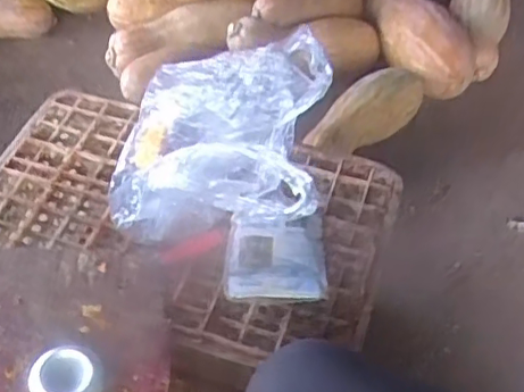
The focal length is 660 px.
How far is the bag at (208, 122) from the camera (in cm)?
73.9
